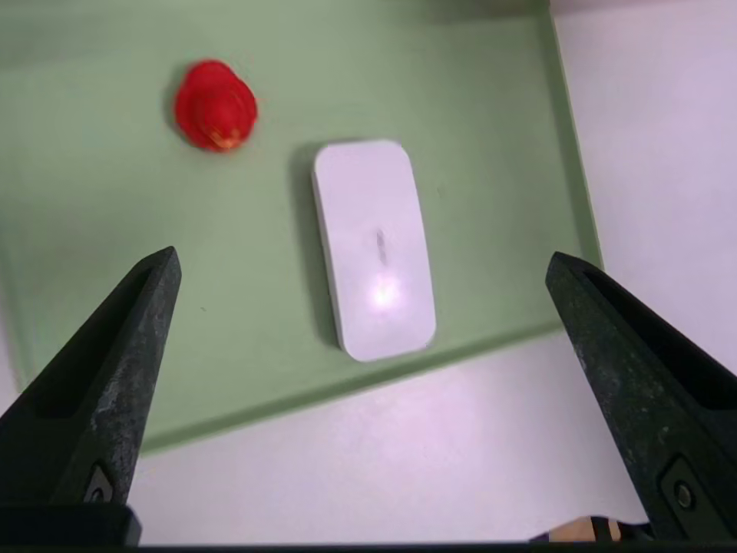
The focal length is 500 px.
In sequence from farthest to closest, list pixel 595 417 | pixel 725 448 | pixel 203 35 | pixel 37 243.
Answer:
pixel 595 417
pixel 203 35
pixel 37 243
pixel 725 448

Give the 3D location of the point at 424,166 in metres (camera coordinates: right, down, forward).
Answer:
(0.037, -0.074, 0.339)

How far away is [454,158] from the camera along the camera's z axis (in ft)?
1.139

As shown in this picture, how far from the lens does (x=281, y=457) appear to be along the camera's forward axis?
0.302m

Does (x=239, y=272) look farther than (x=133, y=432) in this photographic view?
Yes

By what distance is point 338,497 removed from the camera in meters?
0.313

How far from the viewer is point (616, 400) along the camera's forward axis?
0.320 ft

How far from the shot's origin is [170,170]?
0.930 ft

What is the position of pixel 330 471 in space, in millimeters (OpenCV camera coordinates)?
(-25, 124, 312)

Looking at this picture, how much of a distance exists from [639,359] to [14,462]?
99mm

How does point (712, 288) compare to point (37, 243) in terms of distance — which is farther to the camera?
point (712, 288)

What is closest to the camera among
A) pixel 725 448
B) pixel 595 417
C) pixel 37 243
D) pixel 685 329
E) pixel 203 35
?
pixel 725 448

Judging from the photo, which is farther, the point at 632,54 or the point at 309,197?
the point at 632,54

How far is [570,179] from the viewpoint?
377mm

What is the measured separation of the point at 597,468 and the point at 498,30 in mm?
330

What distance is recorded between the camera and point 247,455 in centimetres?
29.5

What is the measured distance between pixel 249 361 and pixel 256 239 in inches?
2.93

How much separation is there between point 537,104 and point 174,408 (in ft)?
1.062

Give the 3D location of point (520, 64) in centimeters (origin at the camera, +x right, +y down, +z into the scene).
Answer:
(10.9, -15.4, 36.8)

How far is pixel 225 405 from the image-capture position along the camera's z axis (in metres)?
0.290

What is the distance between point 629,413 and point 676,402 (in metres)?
0.014

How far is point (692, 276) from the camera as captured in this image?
418 mm

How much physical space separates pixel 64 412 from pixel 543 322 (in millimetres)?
342
